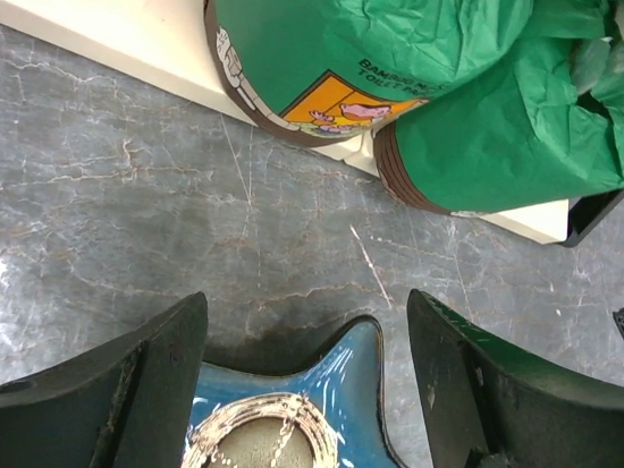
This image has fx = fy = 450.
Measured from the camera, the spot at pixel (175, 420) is 11.3 centimetres away.
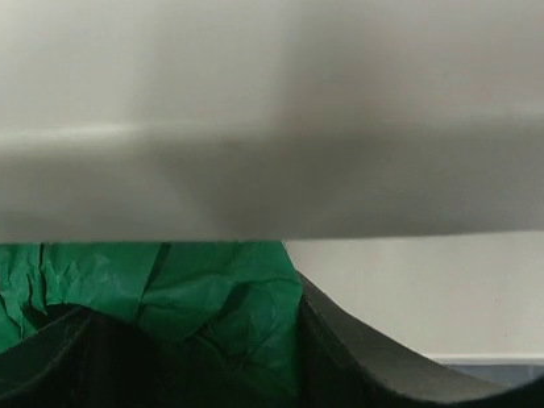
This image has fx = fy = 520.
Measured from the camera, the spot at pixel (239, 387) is 10.7 centimetres away.
